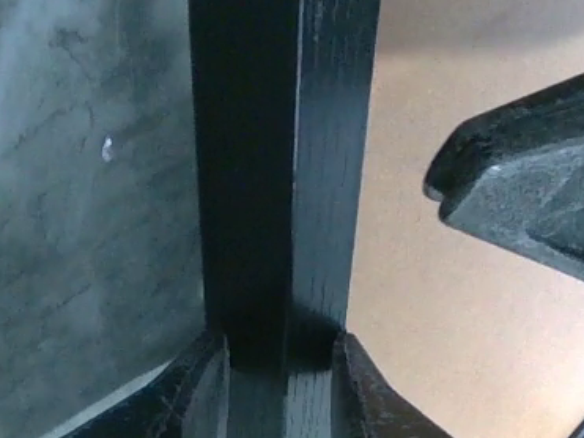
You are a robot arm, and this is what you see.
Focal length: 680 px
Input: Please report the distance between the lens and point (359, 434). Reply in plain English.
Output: The estimated depth of point (359, 434) from the camera is 0.088 meters.
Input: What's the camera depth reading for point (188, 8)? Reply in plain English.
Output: Point (188, 8) has a depth from the camera of 0.114 meters.
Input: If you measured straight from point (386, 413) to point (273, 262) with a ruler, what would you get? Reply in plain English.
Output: The 3D distance between point (386, 413) and point (273, 262) comes to 0.038 meters.
